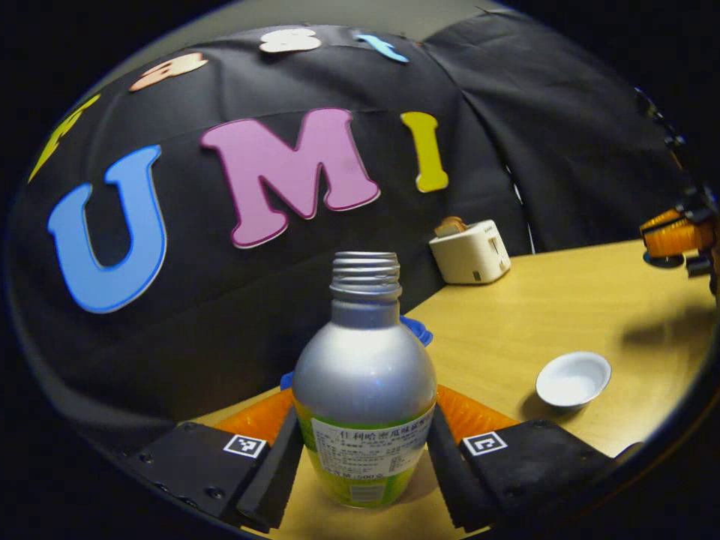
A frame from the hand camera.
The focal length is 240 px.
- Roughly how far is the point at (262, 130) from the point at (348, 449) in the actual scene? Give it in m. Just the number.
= 0.562
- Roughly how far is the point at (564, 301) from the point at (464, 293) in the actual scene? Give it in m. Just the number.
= 0.276
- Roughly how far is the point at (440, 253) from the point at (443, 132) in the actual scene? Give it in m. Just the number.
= 0.470
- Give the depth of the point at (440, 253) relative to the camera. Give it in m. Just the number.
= 0.622
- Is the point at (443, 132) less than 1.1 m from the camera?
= Yes
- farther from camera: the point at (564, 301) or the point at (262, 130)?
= point at (262, 130)
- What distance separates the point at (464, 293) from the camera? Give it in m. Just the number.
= 0.562
